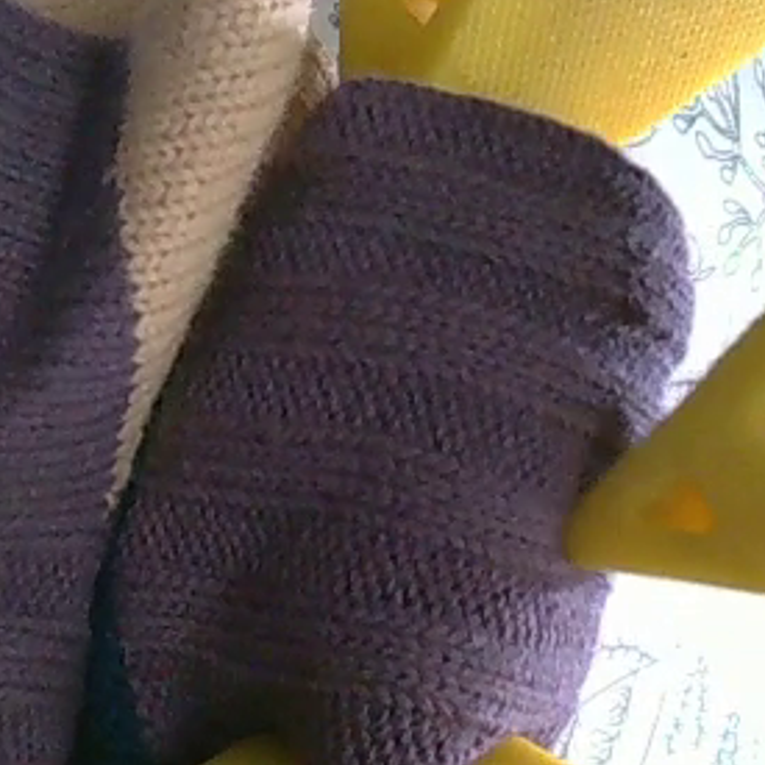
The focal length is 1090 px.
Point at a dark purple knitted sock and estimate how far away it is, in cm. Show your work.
Pixel: (440, 332)
Opposite edges: (135, 495), (594, 640)
Span in the image = √((594 - 135)² + (640 - 495)²) = 481 px
Physical span ≈ 4.0 cm
Depth = focal length · physical span / span in the image = 1090 · 4.0 / 481 = 9.1 cm
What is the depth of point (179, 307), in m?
0.09
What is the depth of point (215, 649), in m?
0.09
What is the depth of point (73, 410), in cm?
8.2
